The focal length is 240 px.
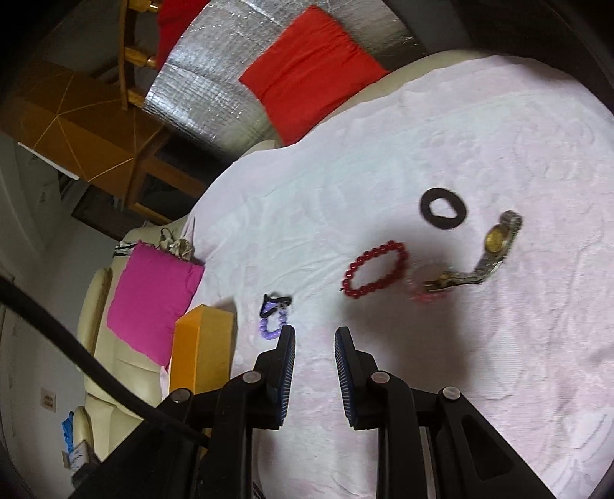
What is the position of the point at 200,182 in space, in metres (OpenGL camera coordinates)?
(-0.510, 0.405, -0.950)

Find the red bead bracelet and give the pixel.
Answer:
[376, 275]

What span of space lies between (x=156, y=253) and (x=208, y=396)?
0.862 m

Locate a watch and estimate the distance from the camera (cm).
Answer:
(487, 253), 15.4 cm

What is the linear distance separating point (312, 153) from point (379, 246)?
0.304 m

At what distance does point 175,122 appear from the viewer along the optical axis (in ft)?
2.627

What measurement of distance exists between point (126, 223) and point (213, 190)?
438.2cm

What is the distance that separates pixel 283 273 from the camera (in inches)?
13.38

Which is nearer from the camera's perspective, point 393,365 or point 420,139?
point 393,365

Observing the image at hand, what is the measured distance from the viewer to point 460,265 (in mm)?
170

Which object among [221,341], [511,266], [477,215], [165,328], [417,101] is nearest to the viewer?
[511,266]

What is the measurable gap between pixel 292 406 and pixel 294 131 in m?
0.711

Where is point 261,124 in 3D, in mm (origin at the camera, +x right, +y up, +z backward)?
(-217, 640, -872)

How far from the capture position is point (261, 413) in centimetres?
6.7

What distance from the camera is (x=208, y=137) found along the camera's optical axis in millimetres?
906

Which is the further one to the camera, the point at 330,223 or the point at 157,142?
the point at 157,142

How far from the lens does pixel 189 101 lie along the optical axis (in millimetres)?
718

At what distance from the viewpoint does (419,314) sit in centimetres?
18.1

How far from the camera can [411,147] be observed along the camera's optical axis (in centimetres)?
25.1
